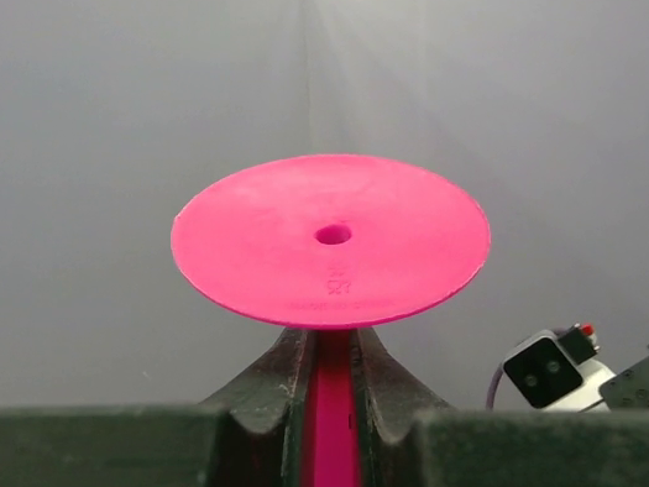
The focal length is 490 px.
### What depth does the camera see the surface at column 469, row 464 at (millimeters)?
31

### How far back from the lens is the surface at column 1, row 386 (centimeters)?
53.7

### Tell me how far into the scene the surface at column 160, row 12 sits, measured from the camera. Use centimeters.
67.2

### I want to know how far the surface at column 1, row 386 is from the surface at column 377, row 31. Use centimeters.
73.0

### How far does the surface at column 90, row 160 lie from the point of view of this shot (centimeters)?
61.2

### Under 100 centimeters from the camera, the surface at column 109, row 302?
Yes

